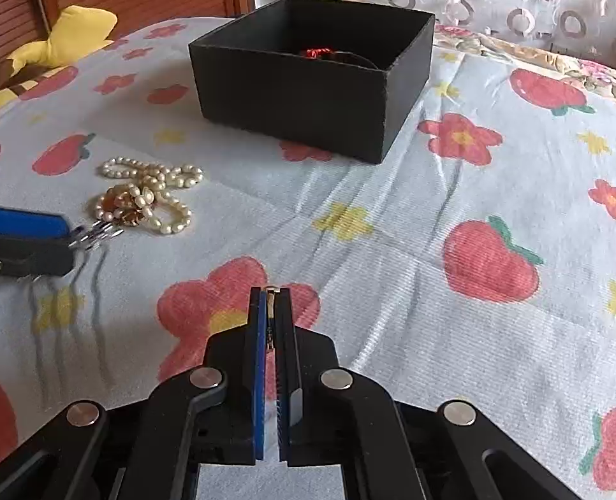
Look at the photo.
Measured from the camera, the point at <26, 353> is 136 millimetres away.
The z-distance from the camera to the point at <57, 234> is 168 millimetres.
The point at <370, 252> appears at a camera distance of 171 millimetres.
From the look of it, the point at <200, 113> is 260 millimetres from the camera.
Measured from the camera, the point at <152, 11> is 916 millimetres away.
In this image, the depth of the point at <591, 353> is roughly 129 millimetres.
The point at <557, 204> is at a depth of 186 millimetres.
